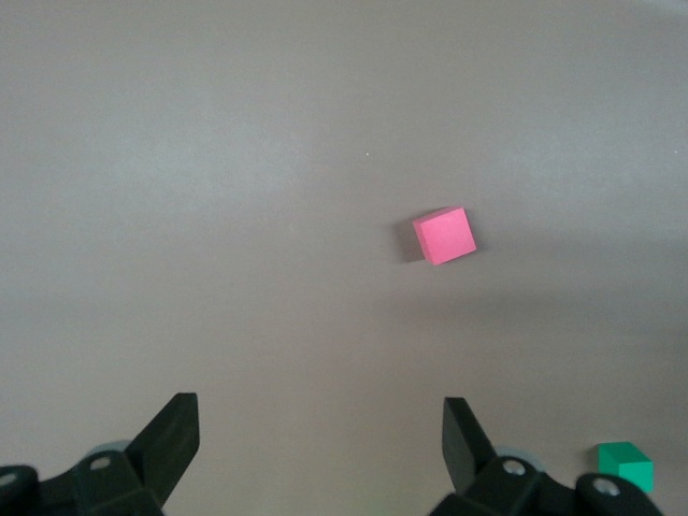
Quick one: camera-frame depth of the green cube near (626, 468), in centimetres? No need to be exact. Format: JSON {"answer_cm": 60}
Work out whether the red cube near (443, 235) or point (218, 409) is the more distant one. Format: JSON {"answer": "point (218, 409)"}
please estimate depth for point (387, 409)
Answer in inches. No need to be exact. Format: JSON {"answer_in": 25}
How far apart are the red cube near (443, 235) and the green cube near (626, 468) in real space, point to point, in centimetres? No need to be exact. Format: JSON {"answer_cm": 44}
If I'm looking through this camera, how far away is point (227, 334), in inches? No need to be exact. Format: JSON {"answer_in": 24}
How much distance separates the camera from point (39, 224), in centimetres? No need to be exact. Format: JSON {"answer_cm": 59}
